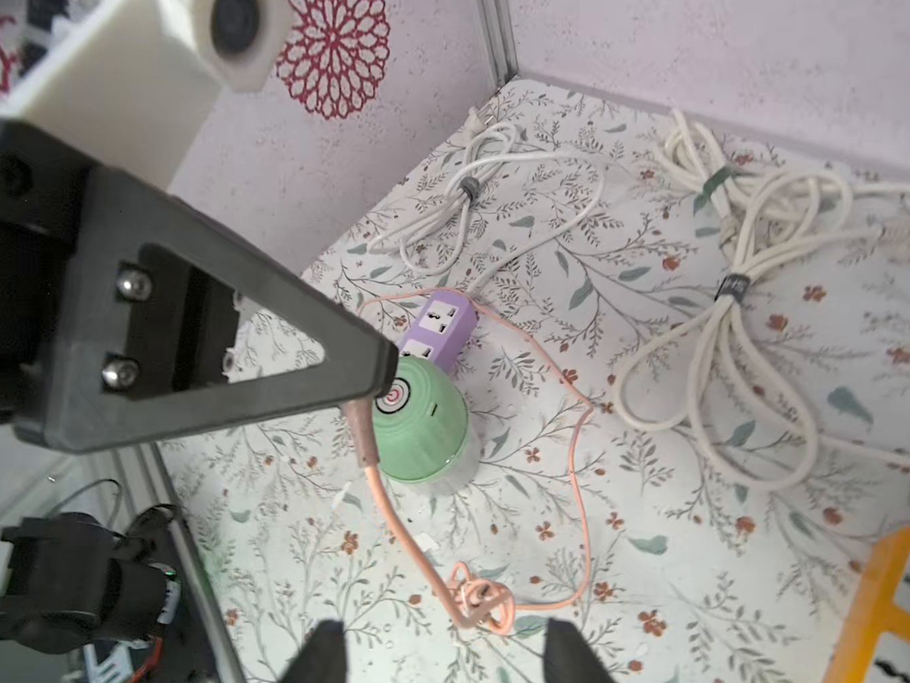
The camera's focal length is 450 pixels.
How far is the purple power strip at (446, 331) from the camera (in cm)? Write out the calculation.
Physical size ~ 5.7 cm
Edges: (418, 315), (465, 342)
Size in pixels = sqrt((465 - 418)**2 + (342 - 315)**2) = 54 px
Depth = focal length * physical size / size in pixels = 450 * 5.7 / 54 = 47.5 cm
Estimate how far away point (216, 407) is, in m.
0.116
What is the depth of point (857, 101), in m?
0.434
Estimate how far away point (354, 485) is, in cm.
45.1
